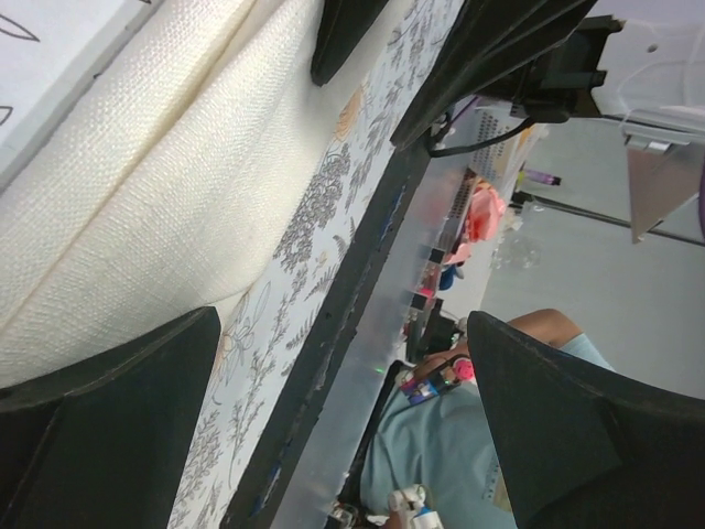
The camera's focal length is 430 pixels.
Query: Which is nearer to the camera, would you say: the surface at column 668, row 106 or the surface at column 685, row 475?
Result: surface at column 685, row 475
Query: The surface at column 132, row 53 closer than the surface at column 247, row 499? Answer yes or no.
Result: yes
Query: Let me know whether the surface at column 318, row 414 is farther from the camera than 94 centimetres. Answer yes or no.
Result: no
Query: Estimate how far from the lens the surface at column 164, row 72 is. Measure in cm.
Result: 9.6
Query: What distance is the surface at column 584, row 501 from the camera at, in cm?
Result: 7.7
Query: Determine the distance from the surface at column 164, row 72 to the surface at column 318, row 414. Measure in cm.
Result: 33.2
